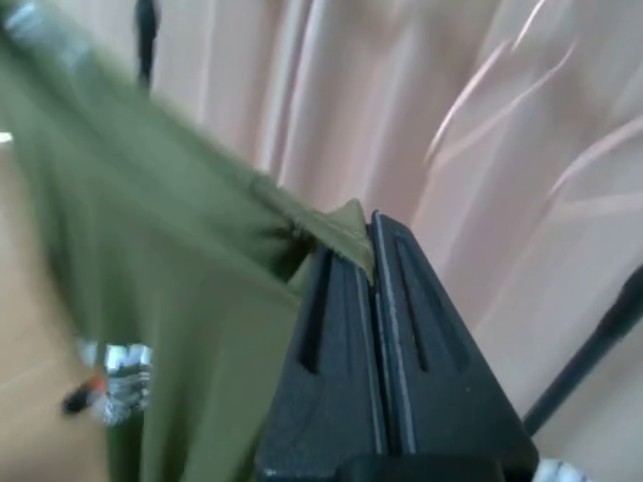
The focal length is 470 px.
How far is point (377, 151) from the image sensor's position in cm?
77.7

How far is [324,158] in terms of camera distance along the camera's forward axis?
0.83 m

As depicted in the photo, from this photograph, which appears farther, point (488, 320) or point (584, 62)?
point (488, 320)

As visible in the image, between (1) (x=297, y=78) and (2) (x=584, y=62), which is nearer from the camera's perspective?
(2) (x=584, y=62)

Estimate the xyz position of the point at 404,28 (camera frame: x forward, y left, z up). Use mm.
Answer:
(668, -120, 303)

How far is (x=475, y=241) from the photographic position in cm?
76.5

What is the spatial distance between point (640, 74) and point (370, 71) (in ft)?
1.18

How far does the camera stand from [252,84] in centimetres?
83.2

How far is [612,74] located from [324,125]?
417 mm

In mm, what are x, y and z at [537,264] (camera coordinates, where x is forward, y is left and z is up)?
(724, -339, -36)

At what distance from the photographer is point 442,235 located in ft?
2.62

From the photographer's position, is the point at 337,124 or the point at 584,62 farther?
the point at 337,124

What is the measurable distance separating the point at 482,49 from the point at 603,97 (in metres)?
0.16

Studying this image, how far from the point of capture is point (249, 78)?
824mm

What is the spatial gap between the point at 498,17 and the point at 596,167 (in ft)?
0.78

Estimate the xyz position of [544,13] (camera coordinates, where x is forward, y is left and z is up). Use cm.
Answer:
(57.4, -27.7, 28.1)

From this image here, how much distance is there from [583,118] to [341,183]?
400mm

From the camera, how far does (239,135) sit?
0.90 meters

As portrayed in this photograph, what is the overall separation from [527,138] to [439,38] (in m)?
0.18

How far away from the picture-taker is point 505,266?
0.75 metres

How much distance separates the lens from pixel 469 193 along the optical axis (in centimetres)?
73.7
